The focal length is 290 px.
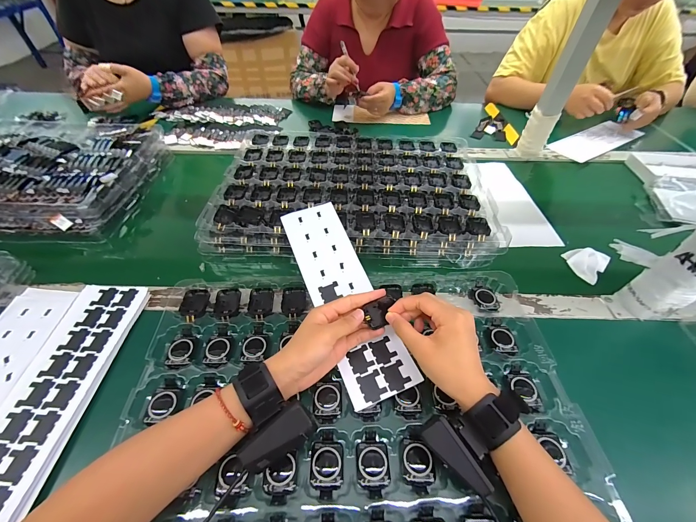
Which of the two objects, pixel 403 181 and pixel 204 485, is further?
pixel 403 181

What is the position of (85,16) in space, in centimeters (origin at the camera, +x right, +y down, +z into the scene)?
(-78.5, -72.9, 87.4)

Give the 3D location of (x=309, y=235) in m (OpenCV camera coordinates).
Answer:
(-0.059, -0.040, 0.447)

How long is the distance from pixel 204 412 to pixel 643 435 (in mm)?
598

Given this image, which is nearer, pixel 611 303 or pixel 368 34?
pixel 611 303

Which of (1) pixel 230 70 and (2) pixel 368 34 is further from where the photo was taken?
(1) pixel 230 70

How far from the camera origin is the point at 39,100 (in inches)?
34.26

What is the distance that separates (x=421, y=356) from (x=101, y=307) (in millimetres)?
431

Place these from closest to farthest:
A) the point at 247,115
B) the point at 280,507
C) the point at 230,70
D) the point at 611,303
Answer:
the point at 280,507 → the point at 611,303 → the point at 247,115 → the point at 230,70

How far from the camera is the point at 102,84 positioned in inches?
28.96

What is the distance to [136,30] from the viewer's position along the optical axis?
34.44 inches

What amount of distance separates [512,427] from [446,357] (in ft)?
0.248

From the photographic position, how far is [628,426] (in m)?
0.447

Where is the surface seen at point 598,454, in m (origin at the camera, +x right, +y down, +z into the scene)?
(0.250, 0.193, 0.292)

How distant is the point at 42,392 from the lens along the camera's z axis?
1.087 ft

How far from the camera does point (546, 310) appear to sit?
1.405 ft

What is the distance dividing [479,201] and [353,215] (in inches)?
9.30

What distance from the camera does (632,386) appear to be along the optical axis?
448 mm

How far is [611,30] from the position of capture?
0.820m

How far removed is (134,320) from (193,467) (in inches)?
9.10

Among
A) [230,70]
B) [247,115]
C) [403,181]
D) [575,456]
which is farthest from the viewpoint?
[230,70]

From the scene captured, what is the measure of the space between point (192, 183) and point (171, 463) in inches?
40.88

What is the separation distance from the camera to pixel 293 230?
449 mm
